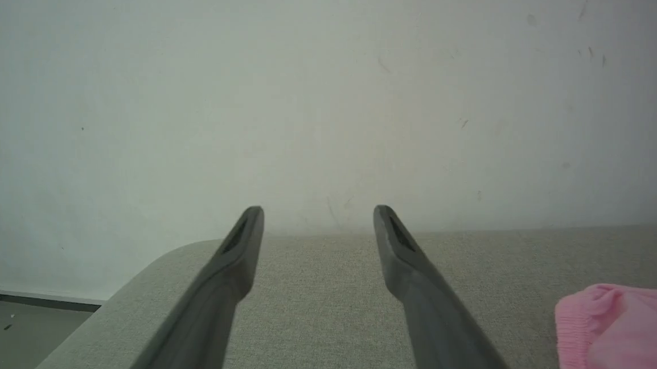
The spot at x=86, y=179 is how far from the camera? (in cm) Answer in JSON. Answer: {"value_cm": 59.5}
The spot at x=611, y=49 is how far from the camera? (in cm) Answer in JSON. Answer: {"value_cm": 35.0}
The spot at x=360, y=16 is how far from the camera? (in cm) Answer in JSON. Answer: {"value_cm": 38.0}
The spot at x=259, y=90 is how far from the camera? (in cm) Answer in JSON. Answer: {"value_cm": 45.0}
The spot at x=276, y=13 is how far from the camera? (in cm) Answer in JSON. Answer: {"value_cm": 39.3}
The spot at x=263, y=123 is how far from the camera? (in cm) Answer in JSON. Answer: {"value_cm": 47.7}
